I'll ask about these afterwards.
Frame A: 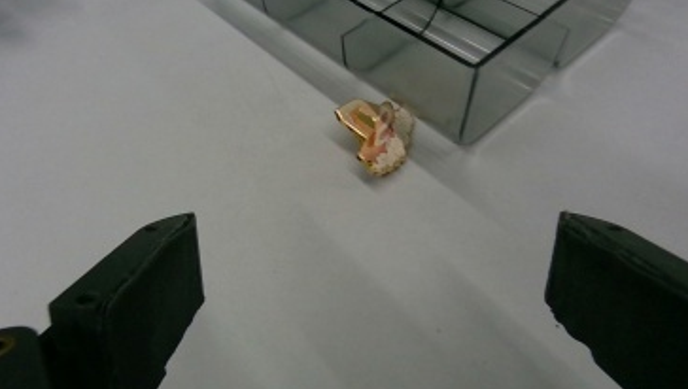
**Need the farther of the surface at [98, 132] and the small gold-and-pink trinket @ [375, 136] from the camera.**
surface at [98, 132]

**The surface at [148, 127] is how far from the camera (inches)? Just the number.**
7.2

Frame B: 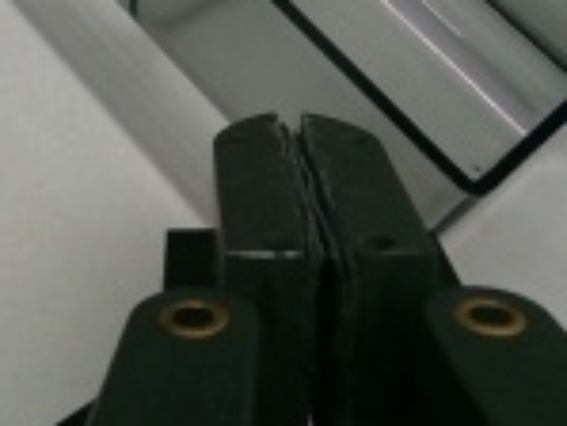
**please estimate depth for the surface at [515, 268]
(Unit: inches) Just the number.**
5.9

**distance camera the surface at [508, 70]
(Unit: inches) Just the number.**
6.5

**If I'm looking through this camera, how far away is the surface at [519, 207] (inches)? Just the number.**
6.1

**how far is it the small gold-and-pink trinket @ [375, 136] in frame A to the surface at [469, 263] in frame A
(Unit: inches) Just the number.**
2.3

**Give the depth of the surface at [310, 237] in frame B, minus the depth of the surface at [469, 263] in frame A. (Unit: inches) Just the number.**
-2.0

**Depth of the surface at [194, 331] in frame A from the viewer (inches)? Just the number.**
5.0

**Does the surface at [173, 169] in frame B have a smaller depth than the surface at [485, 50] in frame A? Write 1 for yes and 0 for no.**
1

